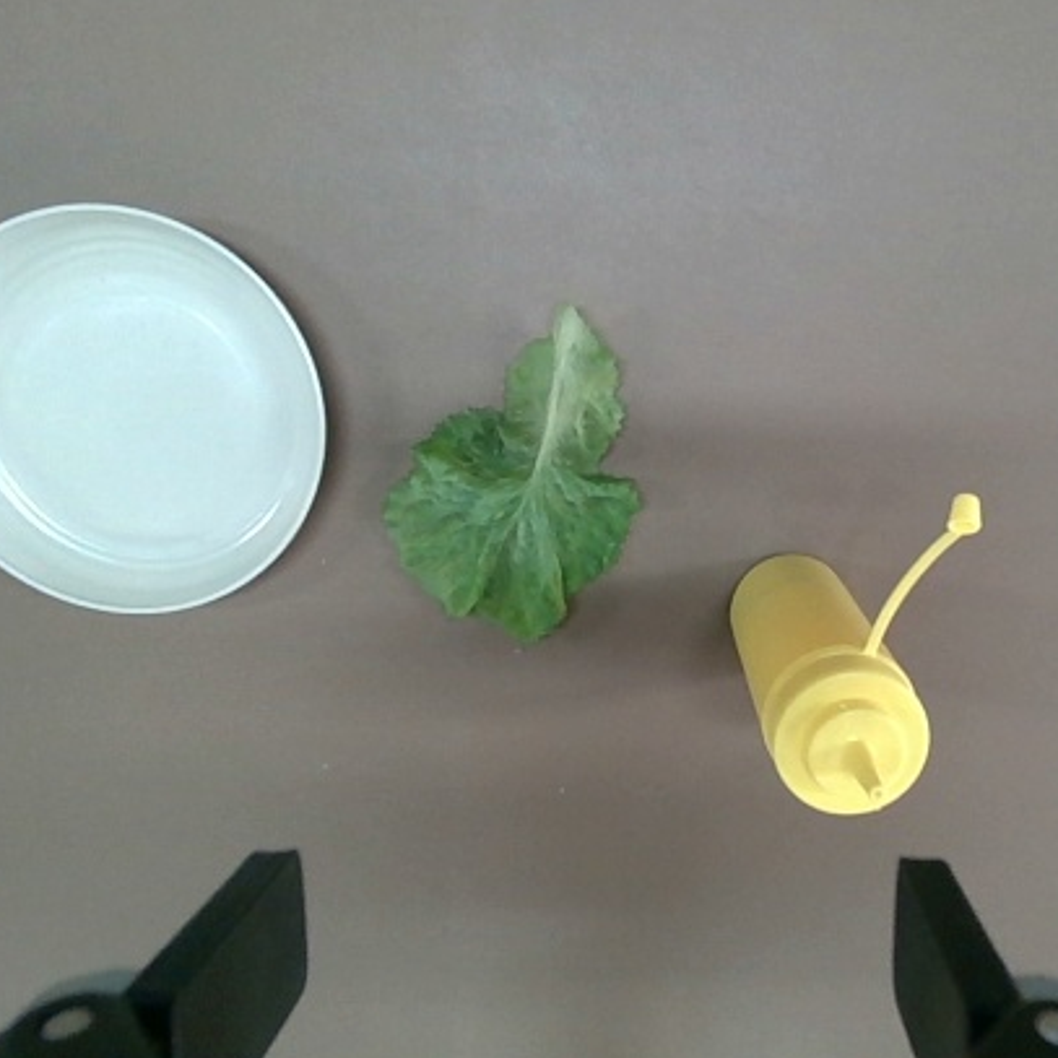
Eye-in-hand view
In the picture, if the leaf seen at 505,518 slid a little to the left, would the sideways gap between the leaf seen at 505,518 and the glossy yellow plastic squeeze bottle seen at 846,726 widen? yes
If the glossy yellow plastic squeeze bottle seen at 846,726 shifted slightly right in the frame, would the horizontal distance between the glossy yellow plastic squeeze bottle seen at 846,726 and the leaf seen at 505,518 shrink? no
